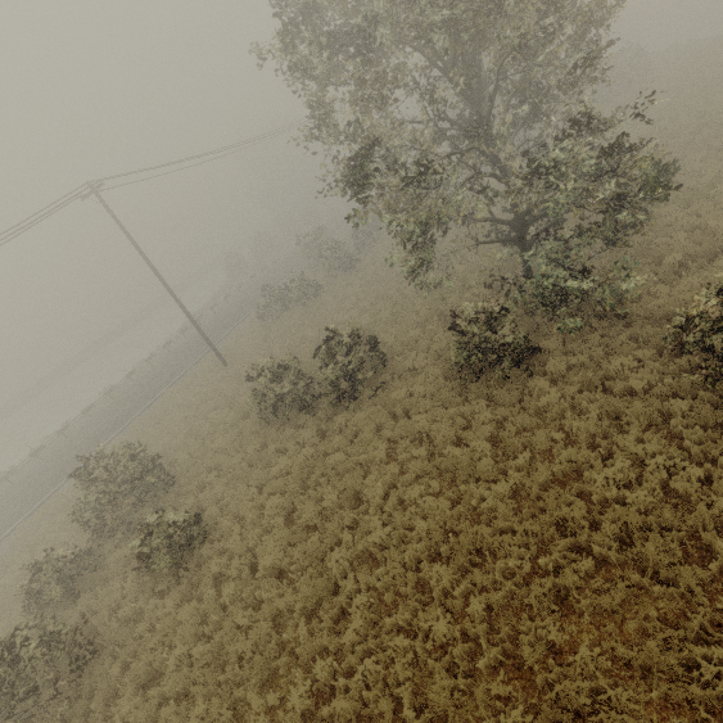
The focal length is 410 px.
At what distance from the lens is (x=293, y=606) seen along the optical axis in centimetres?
1026

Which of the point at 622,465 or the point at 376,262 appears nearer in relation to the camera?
the point at 622,465

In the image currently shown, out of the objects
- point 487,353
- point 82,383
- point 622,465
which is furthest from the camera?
point 82,383

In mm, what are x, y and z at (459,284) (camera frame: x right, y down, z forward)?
(4790, -3813, 19891)

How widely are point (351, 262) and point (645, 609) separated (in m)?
26.3

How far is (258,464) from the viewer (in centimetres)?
1551

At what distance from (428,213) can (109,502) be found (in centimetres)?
1436

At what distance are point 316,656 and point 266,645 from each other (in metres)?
1.74

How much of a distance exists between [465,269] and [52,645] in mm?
21086

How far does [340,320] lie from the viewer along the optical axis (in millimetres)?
23585

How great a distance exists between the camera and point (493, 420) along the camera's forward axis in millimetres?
12206

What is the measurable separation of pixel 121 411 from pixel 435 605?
27.2 meters

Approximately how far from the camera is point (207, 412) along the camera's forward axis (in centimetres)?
2184

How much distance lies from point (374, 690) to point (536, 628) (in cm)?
321

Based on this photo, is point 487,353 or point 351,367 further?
point 351,367

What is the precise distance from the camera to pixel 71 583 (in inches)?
569

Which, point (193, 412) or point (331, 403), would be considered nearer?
point (331, 403)

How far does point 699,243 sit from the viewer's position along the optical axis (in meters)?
13.8

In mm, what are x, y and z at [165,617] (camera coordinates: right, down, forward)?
(-5545, 7196, 12005)

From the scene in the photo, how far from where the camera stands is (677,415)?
9335mm

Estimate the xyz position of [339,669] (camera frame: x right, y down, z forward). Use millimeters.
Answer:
(-436, 6264, 8619)

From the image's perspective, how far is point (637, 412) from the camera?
973 centimetres

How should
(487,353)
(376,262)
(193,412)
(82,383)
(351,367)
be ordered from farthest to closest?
(82,383) → (376,262) → (193,412) → (351,367) → (487,353)
